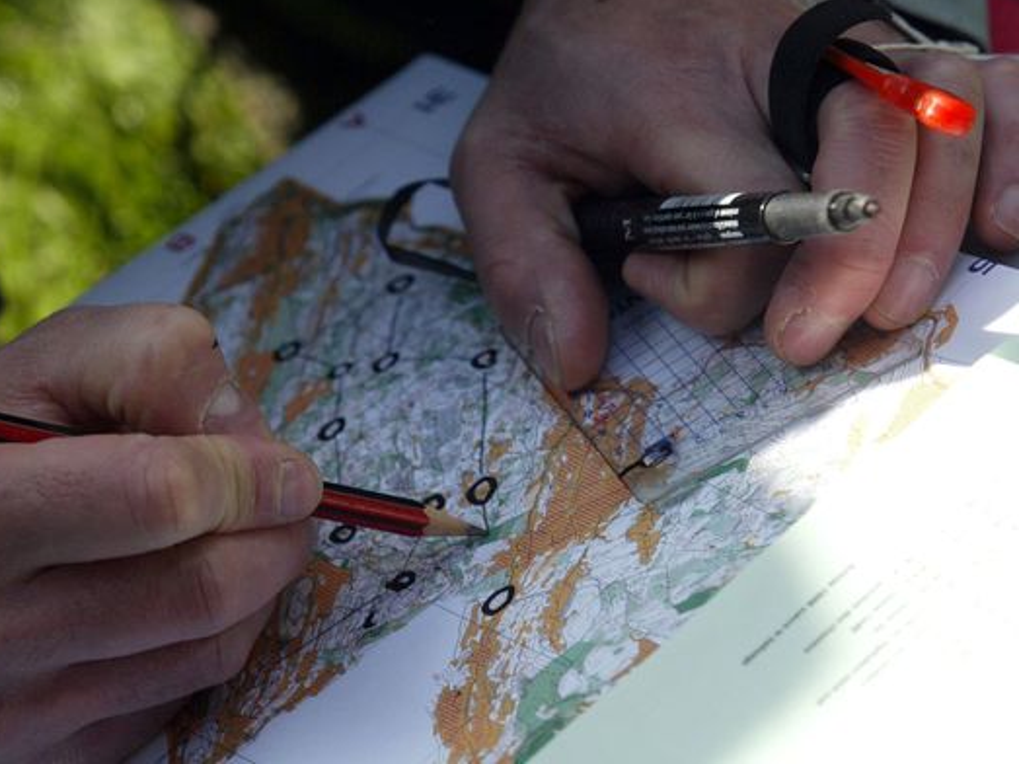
### I'd like the distance from the camera to point [934, 402].
41.1 centimeters

### I'd like the distance from the camera to the black pen near [710, 223].
42.8 centimeters

### I'd like the distance from the camera to point [751, 121].
45.6 centimeters

### I'd like the distance from the camera to point [567, 624].
41.2 centimeters

### I'd like the distance from the camera to point [579, 603].
41.5 centimeters

### Give the 3D distance separating point [579, 603] and the black pen near [710, 223].
8.3 centimeters

### Point [934, 402] is how far from point [567, 624]?
8.5 centimeters

